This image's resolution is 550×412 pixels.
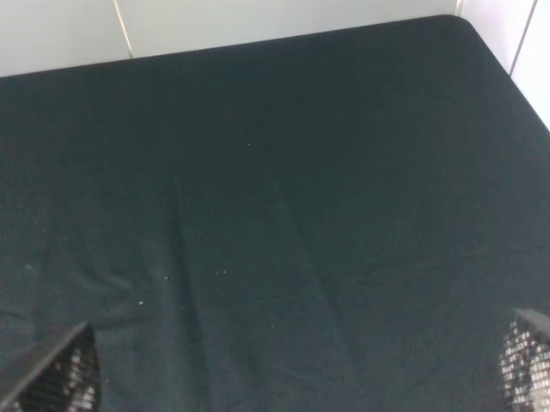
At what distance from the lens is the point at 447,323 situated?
1.308 feet

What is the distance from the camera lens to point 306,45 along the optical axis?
0.651m

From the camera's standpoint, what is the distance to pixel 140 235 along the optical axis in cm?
46.9

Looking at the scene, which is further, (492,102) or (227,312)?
(492,102)

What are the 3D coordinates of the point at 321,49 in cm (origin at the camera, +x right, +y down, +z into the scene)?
(5.5, -19.3, 64.4)

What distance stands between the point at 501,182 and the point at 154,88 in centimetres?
38.7

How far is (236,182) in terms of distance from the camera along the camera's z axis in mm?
505

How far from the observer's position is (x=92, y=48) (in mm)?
637

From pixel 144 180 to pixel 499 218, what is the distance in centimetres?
32.9

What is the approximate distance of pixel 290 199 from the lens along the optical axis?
0.487 meters

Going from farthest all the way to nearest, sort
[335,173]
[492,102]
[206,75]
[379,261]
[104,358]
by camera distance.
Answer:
[206,75] > [492,102] > [335,173] > [379,261] > [104,358]

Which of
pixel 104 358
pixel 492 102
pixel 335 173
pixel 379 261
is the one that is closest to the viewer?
pixel 104 358

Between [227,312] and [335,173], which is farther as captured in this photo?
[335,173]

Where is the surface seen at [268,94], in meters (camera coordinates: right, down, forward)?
(-0.009, -0.126, 0.591)

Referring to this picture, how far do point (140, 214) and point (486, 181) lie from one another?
321mm

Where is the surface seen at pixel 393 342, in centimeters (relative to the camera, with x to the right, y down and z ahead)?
(8.6, 10.1, 39.1)

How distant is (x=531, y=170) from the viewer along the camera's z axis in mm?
492

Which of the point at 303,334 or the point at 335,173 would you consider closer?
the point at 303,334

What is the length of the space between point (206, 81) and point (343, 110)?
0.545ft

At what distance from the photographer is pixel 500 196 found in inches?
18.62

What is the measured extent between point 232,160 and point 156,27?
0.221m

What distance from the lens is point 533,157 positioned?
50.3cm

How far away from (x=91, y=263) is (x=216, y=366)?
0.149 m
